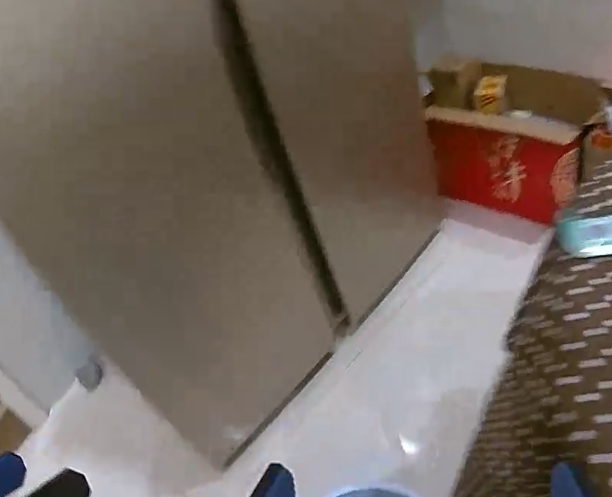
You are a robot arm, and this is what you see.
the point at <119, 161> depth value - 64.9 cm
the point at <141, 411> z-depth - 119.4 cm
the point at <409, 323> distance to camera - 111.5 cm
